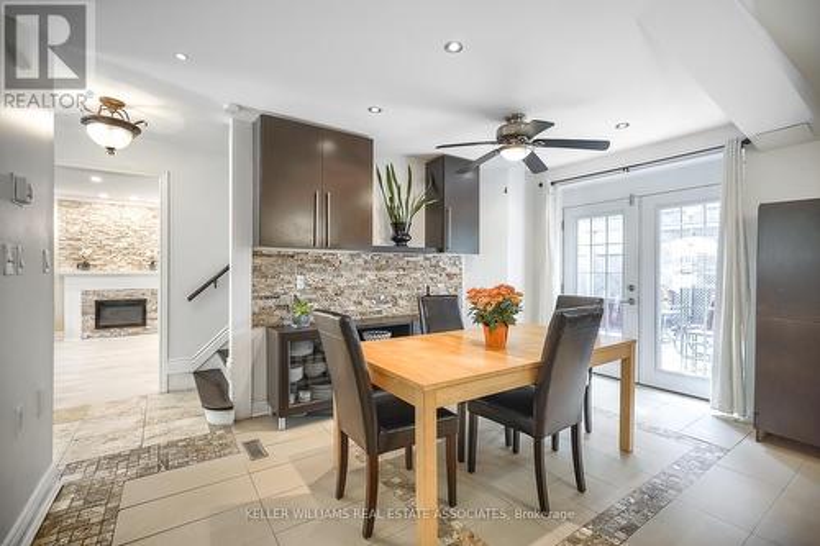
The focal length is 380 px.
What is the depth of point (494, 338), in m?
2.31
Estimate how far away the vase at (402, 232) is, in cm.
384.2
